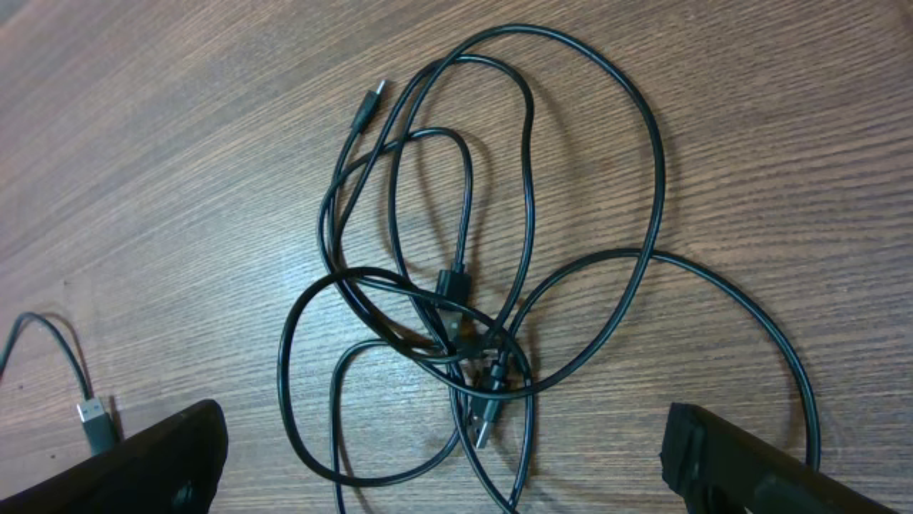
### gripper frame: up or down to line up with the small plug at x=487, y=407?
Down.

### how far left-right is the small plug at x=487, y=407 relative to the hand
0.5 inches to the right.

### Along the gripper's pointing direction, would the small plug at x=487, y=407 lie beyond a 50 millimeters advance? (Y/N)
Y.

